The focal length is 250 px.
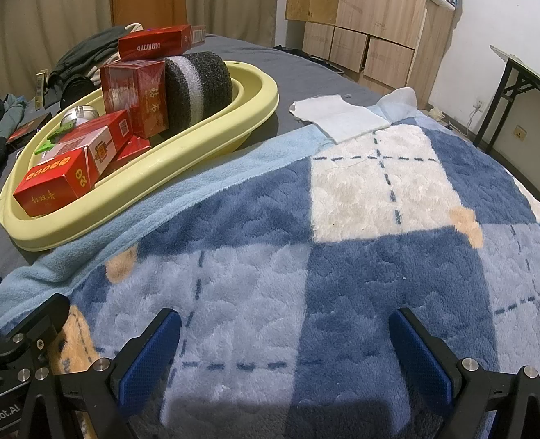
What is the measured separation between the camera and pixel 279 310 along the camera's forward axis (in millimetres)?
112

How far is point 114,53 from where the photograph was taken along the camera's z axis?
0.376 metres

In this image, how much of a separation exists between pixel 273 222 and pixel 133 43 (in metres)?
0.189

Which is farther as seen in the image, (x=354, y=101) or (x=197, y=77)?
(x=354, y=101)

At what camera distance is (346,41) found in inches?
55.58

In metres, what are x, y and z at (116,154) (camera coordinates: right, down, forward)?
(-0.114, -0.049, 0.160)

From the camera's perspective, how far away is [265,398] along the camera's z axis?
0.284 feet

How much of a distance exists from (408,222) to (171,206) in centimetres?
14.3

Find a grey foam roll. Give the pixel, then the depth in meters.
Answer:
[200, 82], 0.169 meters

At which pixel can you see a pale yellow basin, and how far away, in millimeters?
[126, 201], 127 millimeters

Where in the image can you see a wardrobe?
[364, 20]

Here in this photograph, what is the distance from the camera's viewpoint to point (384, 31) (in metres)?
1.150

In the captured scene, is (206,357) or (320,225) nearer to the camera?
(206,357)

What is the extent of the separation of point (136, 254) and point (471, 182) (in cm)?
25.1

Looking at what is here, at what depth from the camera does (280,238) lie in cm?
13.7

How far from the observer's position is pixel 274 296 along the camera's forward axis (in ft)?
0.383

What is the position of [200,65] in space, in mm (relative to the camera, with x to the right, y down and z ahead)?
(-57, -122, 170)

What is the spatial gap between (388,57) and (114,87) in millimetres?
1652

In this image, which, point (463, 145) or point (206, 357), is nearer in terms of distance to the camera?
point (206, 357)

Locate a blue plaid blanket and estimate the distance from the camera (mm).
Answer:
[364,246], 132 mm

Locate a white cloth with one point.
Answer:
(339, 117)

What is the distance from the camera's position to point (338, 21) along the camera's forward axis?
136.7 centimetres
